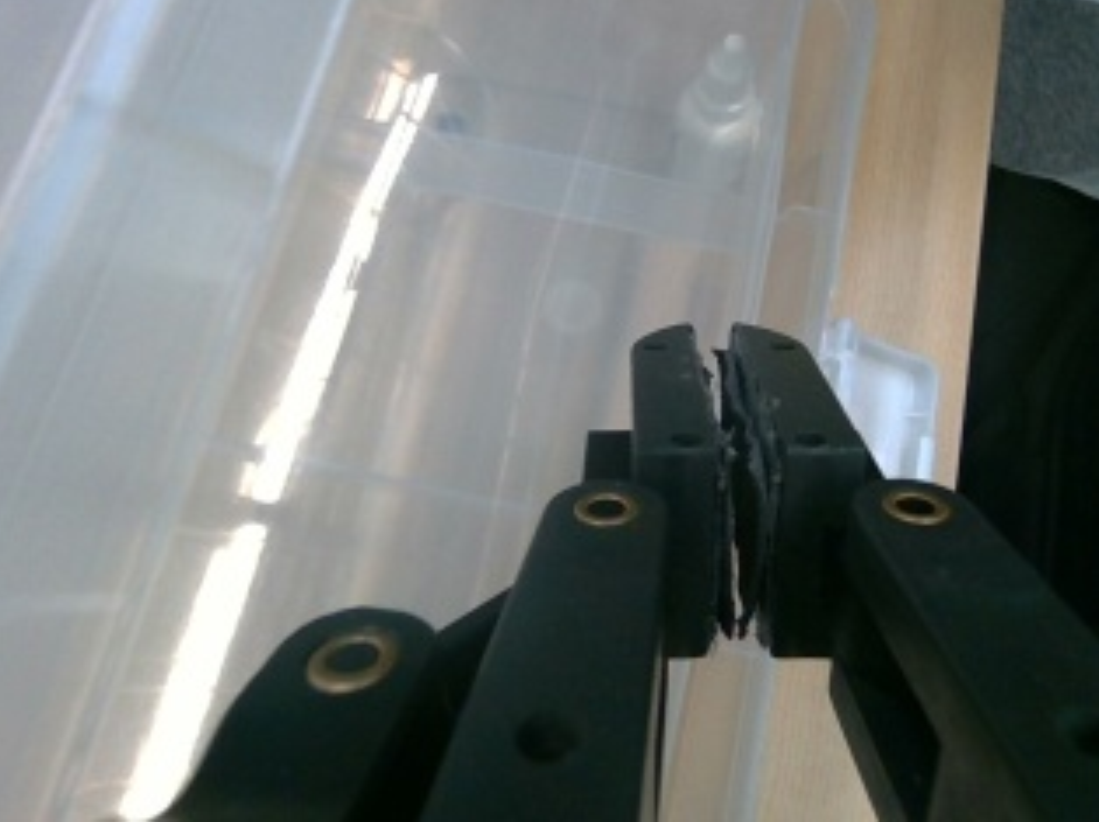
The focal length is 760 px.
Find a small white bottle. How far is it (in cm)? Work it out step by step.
Location: (715, 117)
Edge pixels: (679, 101), (757, 118)
Span in the image = sqrt((757 - 679)^2 + (118 - 101)^2) = 80 px
Physical span: about 3.6 cm
Depth = focal length * physical span / span in the image = 760 * 3.6 / 80 = 34.2 cm
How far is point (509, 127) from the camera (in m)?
0.333
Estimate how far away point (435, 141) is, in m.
0.330
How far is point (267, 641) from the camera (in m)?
0.276
